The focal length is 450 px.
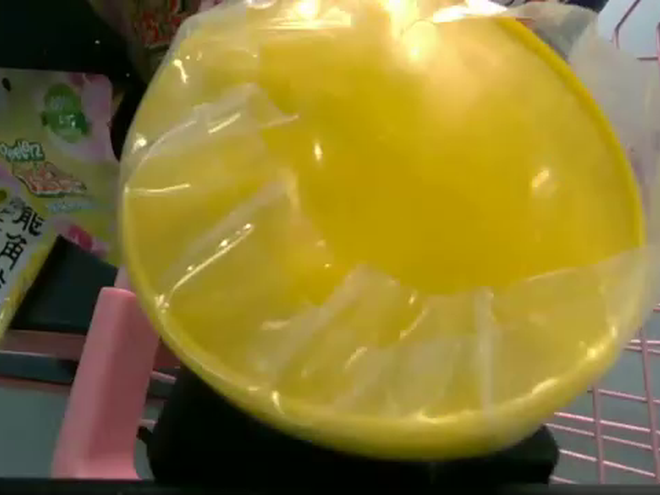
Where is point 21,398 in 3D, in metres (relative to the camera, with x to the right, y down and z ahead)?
(-0.654, 0.320, 0.896)

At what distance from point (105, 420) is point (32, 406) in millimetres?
964

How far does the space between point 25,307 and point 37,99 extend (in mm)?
263

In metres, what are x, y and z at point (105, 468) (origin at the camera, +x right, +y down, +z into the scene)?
(-0.074, 0.073, 0.142)

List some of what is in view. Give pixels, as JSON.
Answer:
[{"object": "plastic-wrapped yellow lid", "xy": [385, 235]}]

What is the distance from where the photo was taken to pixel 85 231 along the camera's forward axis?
346mm

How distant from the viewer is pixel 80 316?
1.342 ft

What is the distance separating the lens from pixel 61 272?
431 mm

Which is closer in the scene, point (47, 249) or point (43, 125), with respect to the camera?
point (43, 125)

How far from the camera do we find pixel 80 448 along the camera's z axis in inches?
5.41

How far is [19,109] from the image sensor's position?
10.40 inches

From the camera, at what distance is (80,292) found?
1.374ft

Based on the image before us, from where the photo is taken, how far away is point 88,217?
326 millimetres

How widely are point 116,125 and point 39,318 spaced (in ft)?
0.899

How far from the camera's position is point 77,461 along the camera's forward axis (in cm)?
13.6

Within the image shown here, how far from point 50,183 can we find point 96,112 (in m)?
0.101
